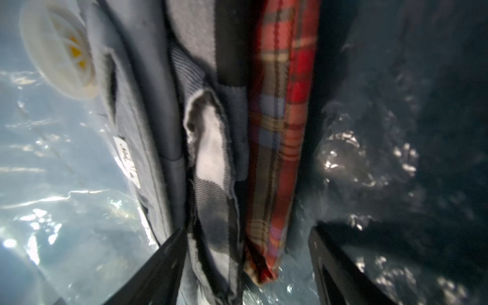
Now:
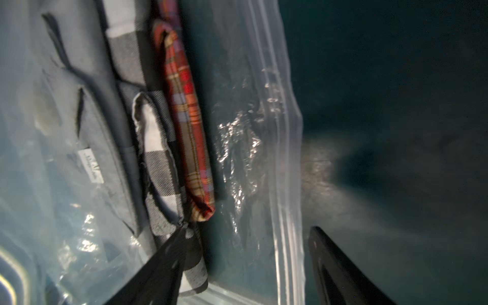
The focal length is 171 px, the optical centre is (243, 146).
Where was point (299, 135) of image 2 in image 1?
out of view
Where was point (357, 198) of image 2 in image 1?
out of view
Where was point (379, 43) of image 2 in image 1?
out of view
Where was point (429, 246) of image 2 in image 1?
out of view
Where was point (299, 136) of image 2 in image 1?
out of view
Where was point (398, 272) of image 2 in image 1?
out of view
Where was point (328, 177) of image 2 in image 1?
out of view
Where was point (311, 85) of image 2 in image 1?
out of view
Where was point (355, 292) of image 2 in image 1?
on the gripper
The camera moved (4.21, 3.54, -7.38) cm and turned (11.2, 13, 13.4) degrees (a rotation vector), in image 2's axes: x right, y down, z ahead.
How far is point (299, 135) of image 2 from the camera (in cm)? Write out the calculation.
In image 1: out of view, so can't triangulate
Depth: about 12.2 cm
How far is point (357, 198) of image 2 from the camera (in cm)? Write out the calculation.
In image 1: out of view, so can't triangulate
Depth: about 11.2 cm
